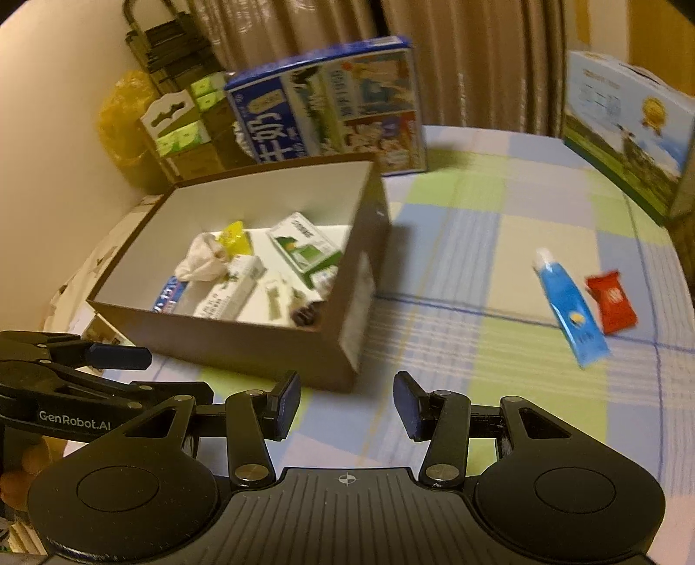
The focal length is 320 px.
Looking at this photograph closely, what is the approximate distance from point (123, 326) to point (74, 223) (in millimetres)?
1444

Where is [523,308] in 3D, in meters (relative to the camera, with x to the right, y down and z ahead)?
(0.193, 0.008, 0.321)

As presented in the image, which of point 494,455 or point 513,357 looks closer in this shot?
point 494,455

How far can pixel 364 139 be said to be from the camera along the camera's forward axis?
466 millimetres

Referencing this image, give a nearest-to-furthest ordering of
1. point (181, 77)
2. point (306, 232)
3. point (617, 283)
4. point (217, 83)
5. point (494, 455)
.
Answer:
1. point (494, 455)
2. point (617, 283)
3. point (306, 232)
4. point (217, 83)
5. point (181, 77)

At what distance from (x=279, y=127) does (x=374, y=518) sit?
52.1 centimetres

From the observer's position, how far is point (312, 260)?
39.4cm

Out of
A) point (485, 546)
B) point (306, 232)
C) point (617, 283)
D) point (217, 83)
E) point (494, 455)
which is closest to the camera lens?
point (485, 546)

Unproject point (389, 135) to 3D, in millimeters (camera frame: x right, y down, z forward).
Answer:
(66, -256, 458)

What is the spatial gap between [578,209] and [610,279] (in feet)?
0.536

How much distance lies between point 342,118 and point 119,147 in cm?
142.0

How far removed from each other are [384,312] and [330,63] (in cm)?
34.8

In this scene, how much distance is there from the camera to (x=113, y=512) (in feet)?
0.121

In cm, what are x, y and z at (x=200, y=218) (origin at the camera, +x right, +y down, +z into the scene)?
(-25.7, -14.4, 51.9)

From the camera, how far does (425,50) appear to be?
1128 mm

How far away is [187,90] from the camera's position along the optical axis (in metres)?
1.262

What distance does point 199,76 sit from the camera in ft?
4.791

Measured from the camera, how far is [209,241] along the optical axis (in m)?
0.420

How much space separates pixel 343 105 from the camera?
41.9 centimetres

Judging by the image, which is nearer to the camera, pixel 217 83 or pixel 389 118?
pixel 389 118

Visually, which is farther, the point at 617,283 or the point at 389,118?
the point at 389,118

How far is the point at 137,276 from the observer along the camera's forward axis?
411 millimetres

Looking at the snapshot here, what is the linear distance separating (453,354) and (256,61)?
1903mm
